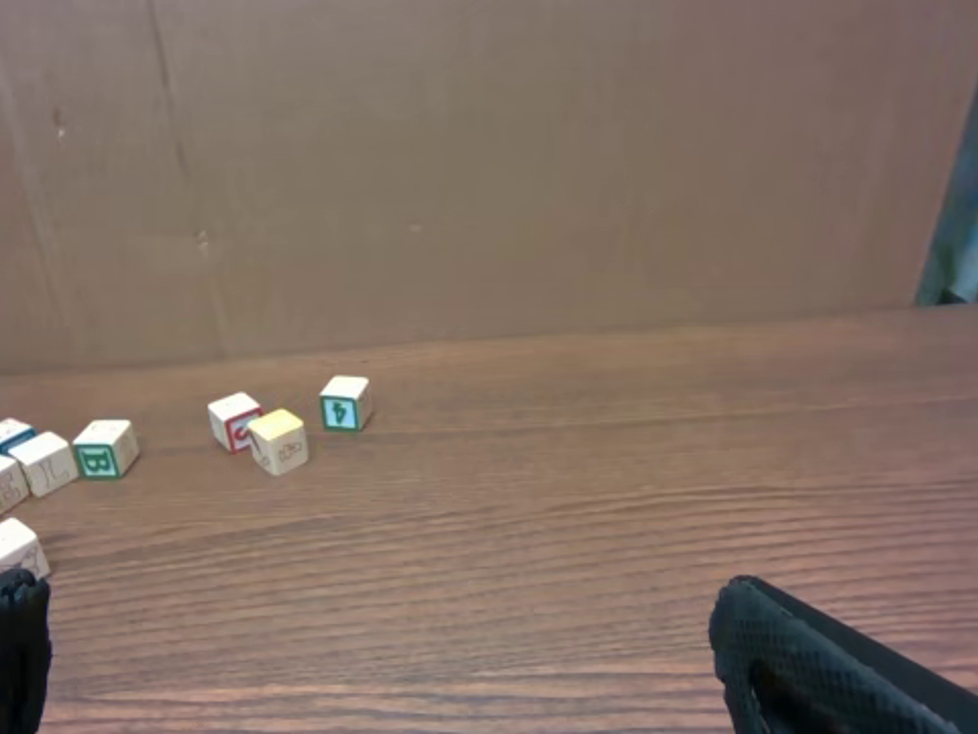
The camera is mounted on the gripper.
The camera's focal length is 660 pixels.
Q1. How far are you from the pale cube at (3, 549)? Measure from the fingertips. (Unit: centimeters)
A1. Around 34.8 cm, I'd say.

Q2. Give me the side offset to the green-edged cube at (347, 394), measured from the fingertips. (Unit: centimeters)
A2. That's 4.0 cm to the left.

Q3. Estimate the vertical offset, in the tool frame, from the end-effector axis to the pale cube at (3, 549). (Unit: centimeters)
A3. Shift 17.1 cm down.

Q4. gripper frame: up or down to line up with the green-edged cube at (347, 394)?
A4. It's down in the gripper's frame.

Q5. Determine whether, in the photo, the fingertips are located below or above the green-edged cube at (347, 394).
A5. In the photo, the fingertips are below the green-edged cube at (347, 394).

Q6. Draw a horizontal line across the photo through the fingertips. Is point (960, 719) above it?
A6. No.

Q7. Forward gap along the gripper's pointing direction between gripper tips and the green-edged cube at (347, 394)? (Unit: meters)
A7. Roughly 0.365 m ahead of the tips.

